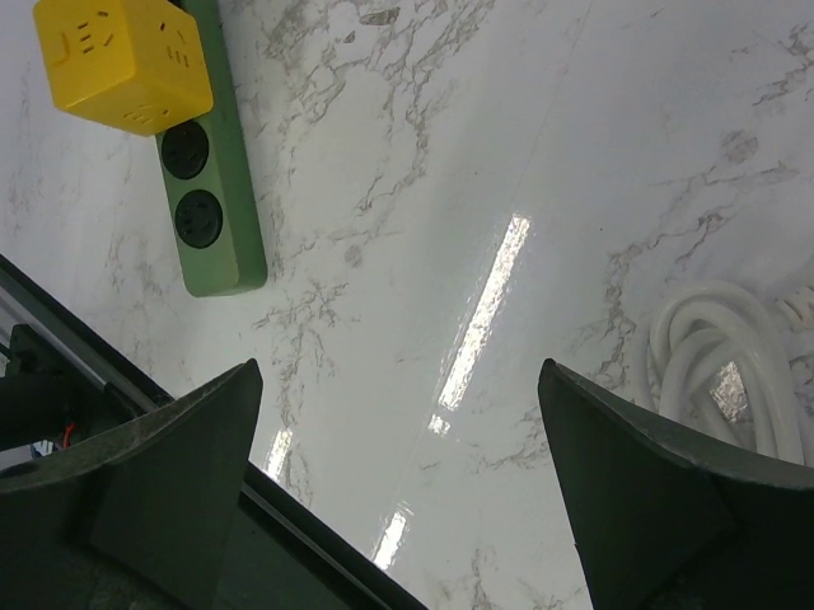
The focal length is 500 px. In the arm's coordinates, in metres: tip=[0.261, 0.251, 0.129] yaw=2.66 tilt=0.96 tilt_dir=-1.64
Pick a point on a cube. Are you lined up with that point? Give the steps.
Cube: pixel (120, 64)
Going straight down, the gripper lands at: (515, 342)
Offset right in the picture: about -0.185 m
Offset up in the picture: about 0.147 m
Picture right, in the arm's axes = (cos(yaw), sin(yaw)) = (cos(2.66), sin(2.66)) = (-0.886, 0.463)
Picture up, in the arm's axes = (-sin(yaw), cos(yaw)) = (-0.463, -0.886)
Move = offset right * picture right + offset up * picture up = -0.185 * (-0.886, 0.463) + 0.147 * (-0.463, -0.886) = (0.096, -0.216) m
Goal = tip + move = (0.261, 0.251) + (0.096, -0.216) = (0.357, 0.035) m
Length of the move = sqrt(0.096^2 + (-0.216)^2) = 0.236 m
Lined up (within 0.02 m)? 0.236 >= 0.02, so no
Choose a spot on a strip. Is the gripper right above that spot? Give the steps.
Strip: pixel (232, 210)
Going straight down, the gripper lands at: (515, 342)
Offset right in the picture: about -0.171 m
Offset up in the picture: about 0.077 m
Picture right, in the arm's axes = (cos(yaw), sin(yaw)) = (cos(2.66), sin(2.66)) = (-0.886, 0.463)
Picture up, in the arm's axes = (-sin(yaw), cos(yaw)) = (-0.463, -0.886)
Move = offset right * picture right + offset up * picture up = -0.171 * (-0.886, 0.463) + 0.077 * (-0.463, -0.886) = (0.116, -0.147) m
Goal = tip + move = (0.261, 0.251) + (0.116, -0.147) = (0.377, 0.104) m
Length of the move = sqrt(0.116^2 + (-0.147)^2) = 0.187 m
Lined up (within 0.02 m)? 0.187 >= 0.02, so no
